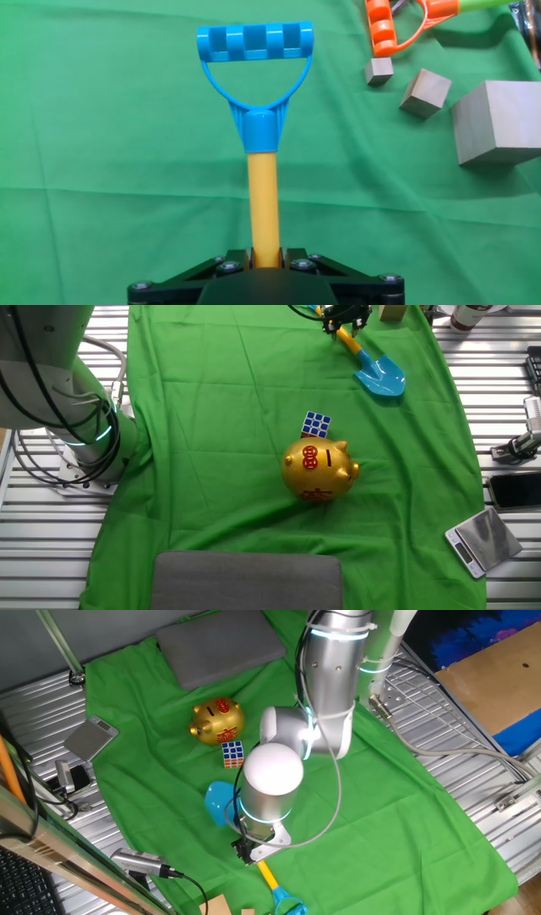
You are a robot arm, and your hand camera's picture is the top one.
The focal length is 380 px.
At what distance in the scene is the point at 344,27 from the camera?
405 millimetres

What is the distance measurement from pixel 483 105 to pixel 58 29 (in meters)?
0.405

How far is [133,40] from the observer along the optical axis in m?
0.382

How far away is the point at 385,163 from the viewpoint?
363 millimetres

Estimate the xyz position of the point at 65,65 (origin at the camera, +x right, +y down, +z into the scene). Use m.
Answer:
(-0.199, -0.080, 0.369)

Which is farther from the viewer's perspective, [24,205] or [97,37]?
[97,37]

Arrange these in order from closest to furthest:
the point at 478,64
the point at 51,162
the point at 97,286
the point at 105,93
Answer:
the point at 97,286, the point at 51,162, the point at 105,93, the point at 478,64

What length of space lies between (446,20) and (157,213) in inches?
14.05

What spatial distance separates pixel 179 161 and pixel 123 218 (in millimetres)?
68

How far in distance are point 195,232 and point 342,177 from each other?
0.142 m

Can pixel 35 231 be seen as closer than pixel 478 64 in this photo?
Yes

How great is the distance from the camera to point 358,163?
362 mm

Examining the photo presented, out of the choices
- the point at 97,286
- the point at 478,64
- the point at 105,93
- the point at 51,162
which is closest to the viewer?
the point at 97,286

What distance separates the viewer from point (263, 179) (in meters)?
0.166

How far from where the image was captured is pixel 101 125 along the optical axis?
355 millimetres

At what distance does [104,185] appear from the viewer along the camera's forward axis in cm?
33.9

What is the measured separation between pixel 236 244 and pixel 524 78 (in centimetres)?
33.0

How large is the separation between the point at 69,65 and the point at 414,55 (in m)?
0.344

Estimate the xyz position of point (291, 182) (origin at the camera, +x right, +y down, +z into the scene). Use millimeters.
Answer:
(18, 31, 352)

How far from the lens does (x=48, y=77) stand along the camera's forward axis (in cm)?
36.4

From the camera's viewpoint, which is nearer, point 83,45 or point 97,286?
point 97,286

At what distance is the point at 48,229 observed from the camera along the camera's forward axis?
1.066 feet

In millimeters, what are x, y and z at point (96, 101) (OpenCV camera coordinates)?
(-167, -45, 361)
